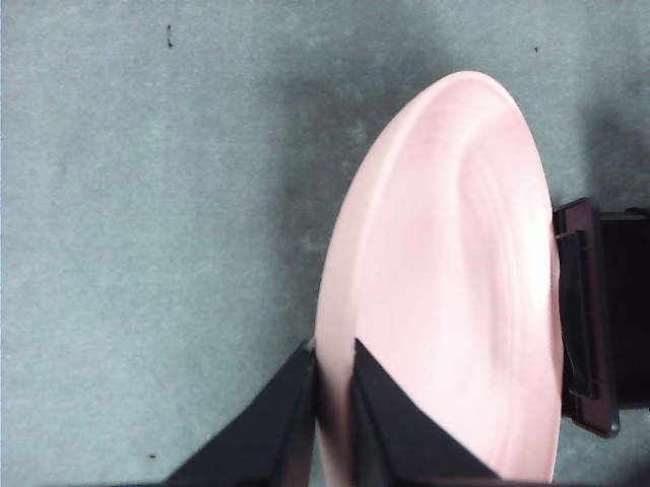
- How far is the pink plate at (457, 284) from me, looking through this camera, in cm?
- 21.7 cm
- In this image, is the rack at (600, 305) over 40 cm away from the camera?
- nope
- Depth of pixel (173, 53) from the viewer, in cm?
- 28.8 cm
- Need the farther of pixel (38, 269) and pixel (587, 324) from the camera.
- pixel (38, 269)
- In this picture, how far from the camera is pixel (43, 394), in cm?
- 26.1 cm
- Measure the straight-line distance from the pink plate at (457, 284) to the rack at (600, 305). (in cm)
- 6.3 cm
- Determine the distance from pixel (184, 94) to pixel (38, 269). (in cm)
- 13.4 cm
